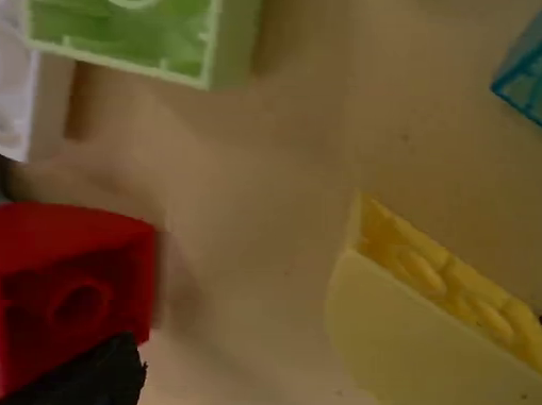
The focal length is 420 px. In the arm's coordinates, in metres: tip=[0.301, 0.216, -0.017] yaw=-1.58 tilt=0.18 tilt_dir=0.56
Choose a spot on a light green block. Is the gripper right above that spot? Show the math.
Light green block: pixel (144, 6)
Spot straight below the gripper: (339, 330)
Error right in the picture ≈ -0.029 m
Error up in the picture ≈ 0.071 m
Picture right, in the arm's axes = (cos(yaw), sin(yaw)) = (cos(-1.58), sin(-1.58)) = (-0.009, -1.000)
Picture up, in the arm's axes = (-sin(yaw), cos(yaw)) = (1.000, -0.009)
Move = error right × picture right + error up × picture up = -0.029 × (-0.009, -1.000) + 0.071 × (1.000, -0.009) = (0.071, 0.028) m
Target = tip + move = (0.301, 0.216) + (0.071, 0.028) = (0.372, 0.244) m
Distance to move = √(0.071² + 0.028²) = 0.076 m
Lined up (within 0.02 m)? 0.076 ≥ 0.02, so no
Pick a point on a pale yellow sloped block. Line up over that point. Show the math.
Pale yellow sloped block: pixel (442, 351)
Spot straight below the gripper: (339, 330)
Error right in the picture ≈ 0.020 m
Error up in the picture ≈ 0.017 m (measured parallel to the ground, though from here the point appears below the landing spot)
Picture right, in the arm's axes = (cos(yaw), sin(yaw)) = (cos(-1.58), sin(-1.58)) = (-0.009, -1.000)
Picture up, in the arm's axes = (-sin(yaw), cos(yaw)) = (1.000, -0.009)
Move = error right × picture right + error up × picture up = 0.020 × (-0.009, -1.000) + 0.017 × (1.000, -0.009) = (0.017, -0.020) m
Target = tip + move = (0.301, 0.216) + (0.017, -0.020) = (0.318, 0.196) m
Distance to move = √(0.017² + (-0.020)²) = 0.026 m
Lined up before moving (within 0.02 m)? 0.026 ≥ 0.02, so no
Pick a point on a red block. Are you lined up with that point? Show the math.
Red block: pixel (75, 294)
Spot straight below the gripper: (339, 330)
Error right in the picture ≈ -0.055 m
Error up in the picture ≈ 0.015 m
Picture right, in the arm's axes = (cos(yaw), sin(yaw)) = (cos(-1.58), sin(-1.58)) = (-0.009, -1.000)
Picture up, in the arm's axes = (-sin(yaw), cos(yaw)) = (1.000, -0.009)
Move = error right × picture right + error up × picture up = -0.055 × (-0.009, -1.000) + 0.015 × (1.000, -0.009) = (0.015, 0.055) m
Target = tip + move = (0.301, 0.216) + (0.015, 0.055) = (0.316, 0.271) m
Distance to move = √(0.015² + 0.055²) = 0.057 m
Lined up (within 0.02 m)? 0.057 ≥ 0.02, so no
